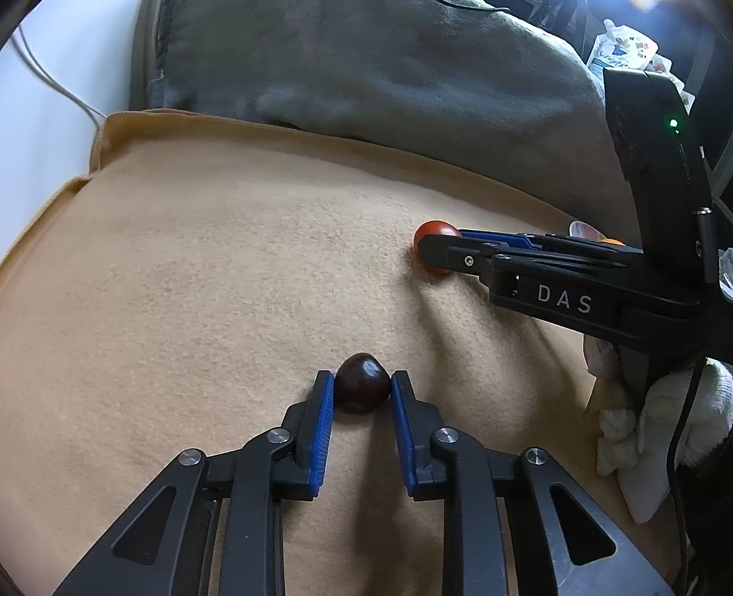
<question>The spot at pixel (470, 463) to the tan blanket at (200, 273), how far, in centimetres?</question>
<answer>Somewhere around 14.4 centimetres.</answer>
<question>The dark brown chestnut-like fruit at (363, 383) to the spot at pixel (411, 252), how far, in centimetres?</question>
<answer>Somewhere around 10.1 centimetres.</answer>
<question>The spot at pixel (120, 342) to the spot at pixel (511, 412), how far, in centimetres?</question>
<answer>Somewhere around 19.6 centimetres.</answer>
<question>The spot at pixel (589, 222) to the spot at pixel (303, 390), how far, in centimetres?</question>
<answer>Somewhere around 38.9 centimetres.</answer>
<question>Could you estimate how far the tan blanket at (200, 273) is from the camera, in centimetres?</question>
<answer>Maybe 13.5 centimetres.</answer>
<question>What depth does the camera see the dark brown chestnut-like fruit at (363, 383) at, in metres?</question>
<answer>The dark brown chestnut-like fruit at (363, 383) sits about 0.113 metres away.</answer>
